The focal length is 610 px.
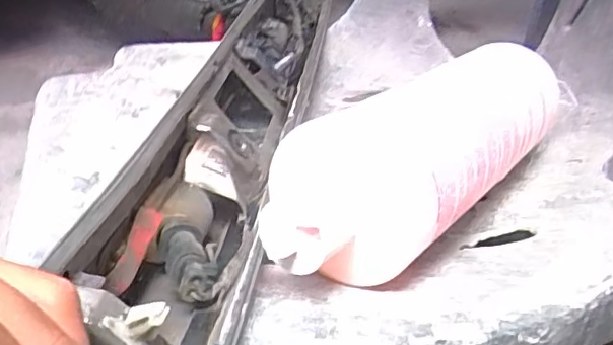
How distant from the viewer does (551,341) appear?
256 mm

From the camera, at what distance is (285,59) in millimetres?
397

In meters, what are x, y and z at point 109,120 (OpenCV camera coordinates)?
(-0.135, -0.036, 0.415)

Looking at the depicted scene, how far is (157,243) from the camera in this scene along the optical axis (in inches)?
10.02

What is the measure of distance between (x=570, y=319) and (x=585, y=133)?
185 millimetres

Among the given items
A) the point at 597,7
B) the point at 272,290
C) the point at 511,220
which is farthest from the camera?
the point at 597,7

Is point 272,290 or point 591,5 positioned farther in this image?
point 591,5

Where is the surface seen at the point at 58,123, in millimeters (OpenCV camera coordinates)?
(-163, -32, 399)

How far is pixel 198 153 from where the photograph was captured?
11.56 inches

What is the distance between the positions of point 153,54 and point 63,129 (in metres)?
0.13

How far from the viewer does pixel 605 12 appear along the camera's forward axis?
15.58 inches

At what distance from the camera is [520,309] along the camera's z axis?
0.834ft

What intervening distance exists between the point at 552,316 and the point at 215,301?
139mm

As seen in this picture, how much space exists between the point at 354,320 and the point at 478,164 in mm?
98

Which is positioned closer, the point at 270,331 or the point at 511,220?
the point at 270,331

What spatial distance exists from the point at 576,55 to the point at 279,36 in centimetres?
21.6

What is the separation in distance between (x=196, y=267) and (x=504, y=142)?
17.1 cm

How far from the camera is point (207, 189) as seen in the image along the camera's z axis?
284 mm

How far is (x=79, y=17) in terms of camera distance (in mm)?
1682

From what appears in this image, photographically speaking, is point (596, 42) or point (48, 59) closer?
point (596, 42)

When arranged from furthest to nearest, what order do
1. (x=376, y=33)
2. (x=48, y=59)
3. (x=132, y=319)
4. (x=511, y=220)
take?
1. (x=48, y=59)
2. (x=376, y=33)
3. (x=511, y=220)
4. (x=132, y=319)

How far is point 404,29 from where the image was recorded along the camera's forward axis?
52.1 cm

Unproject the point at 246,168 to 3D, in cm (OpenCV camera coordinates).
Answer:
(-3.1, -0.2, 31.5)
